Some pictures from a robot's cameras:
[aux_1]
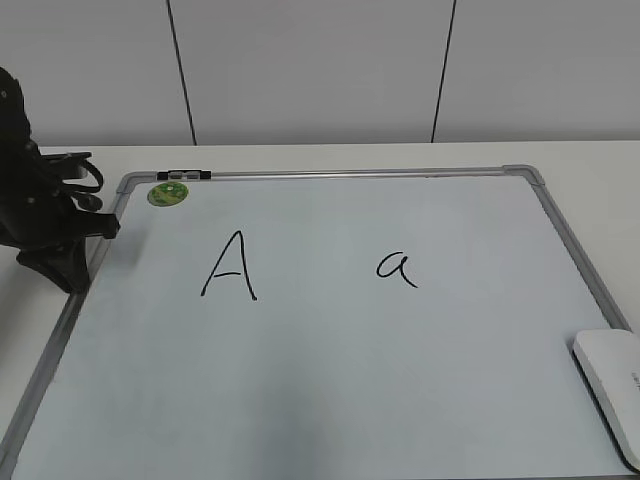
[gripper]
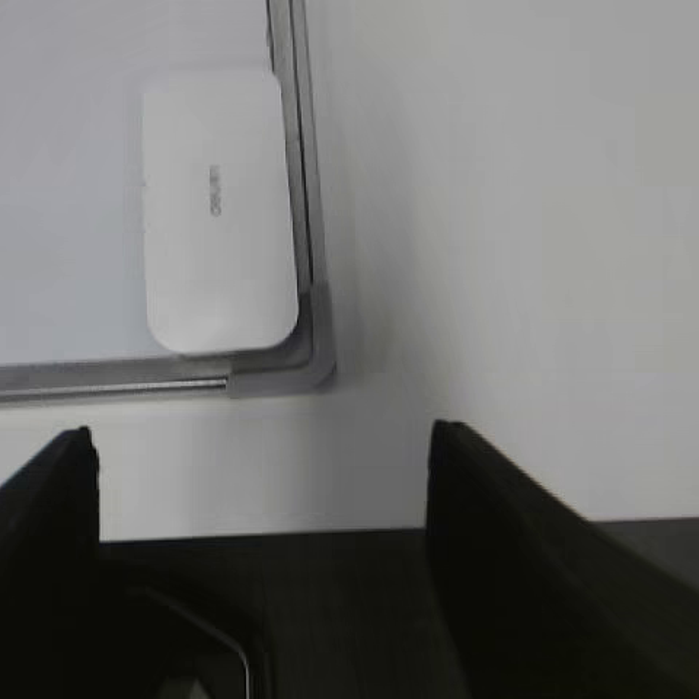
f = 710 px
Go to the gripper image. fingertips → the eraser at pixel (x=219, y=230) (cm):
21
